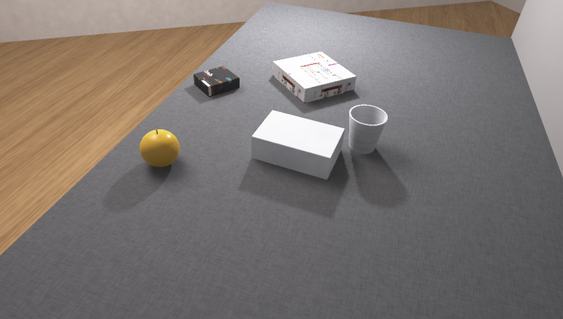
Of the two, the cup at pixel (365, 133) and the box at pixel (313, 76), which is closest to the camera?
1) the box
2) the cup
2
Is distance camera to pixel (334, 89) smaller than 600 millimeters?
1) Yes
2) No
2
Need depth of pixel (290, 128) from the camera.
1) 1677 millimeters
2) 779 millimeters
2
Guess how far pixel (322, 266) is from the lens.
1) 597 millimeters
2) 296 millimeters
3) 73 millimeters
4) 147 millimeters
1
how far the cup at pixel (365, 133) from the box at pixel (313, 76)
1) 266 millimeters
2) 62 millimeters
3) 164 millimeters
4) 101 millimeters
1
How far off is pixel (395, 122) from whoever took this picture?
1) 235 millimeters
2) 120 millimeters
3) 462 millimeters
4) 907 millimeters
4
